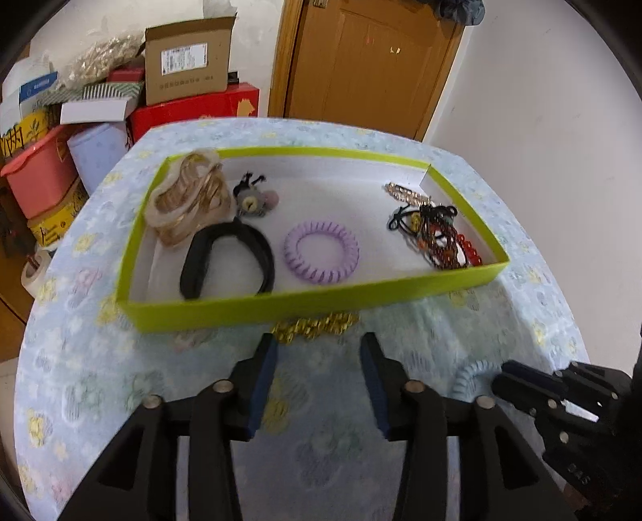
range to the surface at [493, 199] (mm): 316
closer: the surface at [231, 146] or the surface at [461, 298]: surface at [461, 298]
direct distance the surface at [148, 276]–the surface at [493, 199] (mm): 456
